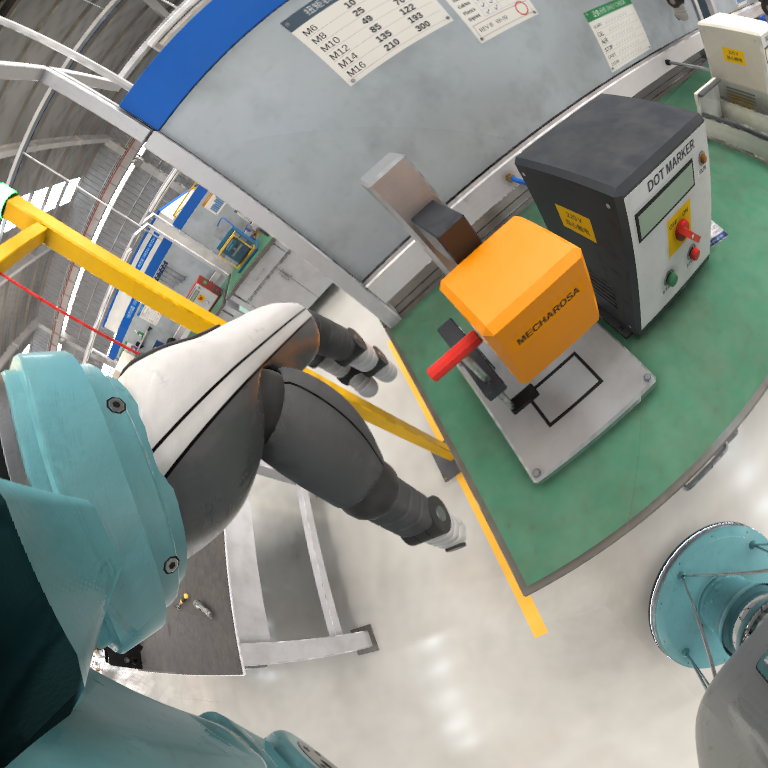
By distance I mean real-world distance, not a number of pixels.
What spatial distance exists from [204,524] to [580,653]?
4.755ft

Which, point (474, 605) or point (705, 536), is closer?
point (705, 536)

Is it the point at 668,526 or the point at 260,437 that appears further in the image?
the point at 668,526

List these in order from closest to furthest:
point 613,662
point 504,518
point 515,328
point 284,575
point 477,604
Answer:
1. point 515,328
2. point 504,518
3. point 613,662
4. point 477,604
5. point 284,575

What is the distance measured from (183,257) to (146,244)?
4365mm

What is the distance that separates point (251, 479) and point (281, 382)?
2.8 cm

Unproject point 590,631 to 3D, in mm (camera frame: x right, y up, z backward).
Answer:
(773, -926, -801)

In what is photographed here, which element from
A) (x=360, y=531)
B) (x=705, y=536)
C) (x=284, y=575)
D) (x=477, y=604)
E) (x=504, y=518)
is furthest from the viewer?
(x=284, y=575)

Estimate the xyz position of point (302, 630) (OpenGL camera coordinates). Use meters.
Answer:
(-0.526, -1.591, -1.651)

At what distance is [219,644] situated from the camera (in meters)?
0.899

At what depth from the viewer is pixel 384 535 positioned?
5.309 ft

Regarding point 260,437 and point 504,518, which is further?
point 504,518

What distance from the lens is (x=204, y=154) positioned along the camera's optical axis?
46.8cm

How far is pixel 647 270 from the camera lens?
0.328 meters

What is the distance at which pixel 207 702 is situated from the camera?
1.869 metres

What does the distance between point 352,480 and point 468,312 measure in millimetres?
249

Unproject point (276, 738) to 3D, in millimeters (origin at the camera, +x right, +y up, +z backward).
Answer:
(-73, -240, -118)

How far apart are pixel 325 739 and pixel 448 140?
9.306ft

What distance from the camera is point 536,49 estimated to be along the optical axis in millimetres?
432

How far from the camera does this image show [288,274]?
2780mm

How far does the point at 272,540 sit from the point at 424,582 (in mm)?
1373

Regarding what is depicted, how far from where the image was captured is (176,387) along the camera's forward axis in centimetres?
5.8

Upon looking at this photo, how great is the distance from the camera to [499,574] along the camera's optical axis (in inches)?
45.52
